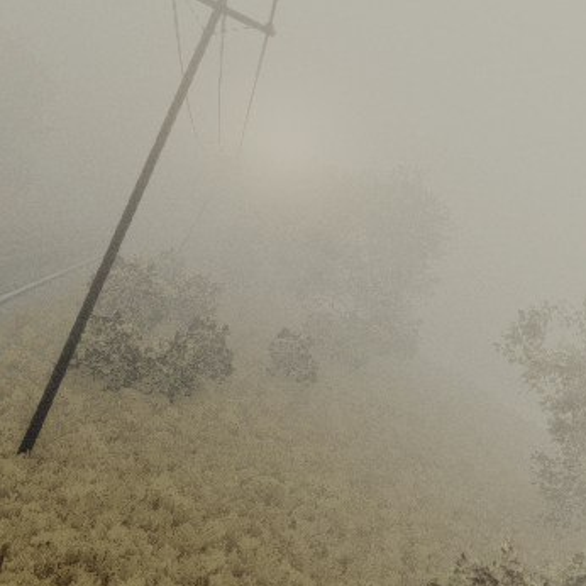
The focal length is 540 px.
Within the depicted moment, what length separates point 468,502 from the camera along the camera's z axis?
2224 centimetres

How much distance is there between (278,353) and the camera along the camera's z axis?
93.6 ft

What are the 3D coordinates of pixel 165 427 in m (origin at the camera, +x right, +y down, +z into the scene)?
(-4.07, 4.24, 18.09)

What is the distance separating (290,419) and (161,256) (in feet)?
70.4

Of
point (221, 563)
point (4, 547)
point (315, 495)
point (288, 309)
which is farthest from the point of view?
point (288, 309)

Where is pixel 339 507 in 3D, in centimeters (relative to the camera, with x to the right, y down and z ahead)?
(139, 613, 1639)

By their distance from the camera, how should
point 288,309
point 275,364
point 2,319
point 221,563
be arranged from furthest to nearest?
point 288,309, point 275,364, point 2,319, point 221,563

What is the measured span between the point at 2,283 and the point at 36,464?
1553 centimetres

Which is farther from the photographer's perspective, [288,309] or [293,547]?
[288,309]

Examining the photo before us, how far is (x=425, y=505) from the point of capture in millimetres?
20033

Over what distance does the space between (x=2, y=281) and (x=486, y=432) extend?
95.0 ft

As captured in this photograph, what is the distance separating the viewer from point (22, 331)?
67.7ft

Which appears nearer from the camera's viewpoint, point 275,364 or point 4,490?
point 4,490

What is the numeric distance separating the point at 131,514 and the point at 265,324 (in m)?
30.3

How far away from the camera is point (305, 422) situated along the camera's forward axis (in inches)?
912

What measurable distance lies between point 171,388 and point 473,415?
82.1 ft

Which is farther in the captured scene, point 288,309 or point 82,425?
point 288,309

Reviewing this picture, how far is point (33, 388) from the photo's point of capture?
56.4ft
